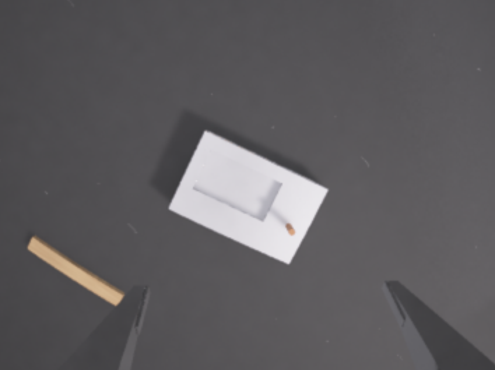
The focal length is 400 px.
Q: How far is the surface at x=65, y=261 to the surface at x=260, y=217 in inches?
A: roughly 8 inches
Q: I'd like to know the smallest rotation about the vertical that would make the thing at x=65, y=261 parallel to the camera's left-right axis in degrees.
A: roughly 31 deg
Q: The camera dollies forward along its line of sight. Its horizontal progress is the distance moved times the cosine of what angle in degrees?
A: roughly 80 deg
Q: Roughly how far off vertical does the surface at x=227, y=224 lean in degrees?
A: roughly 90 deg
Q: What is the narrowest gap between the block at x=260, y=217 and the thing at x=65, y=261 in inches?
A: roughly 4 inches
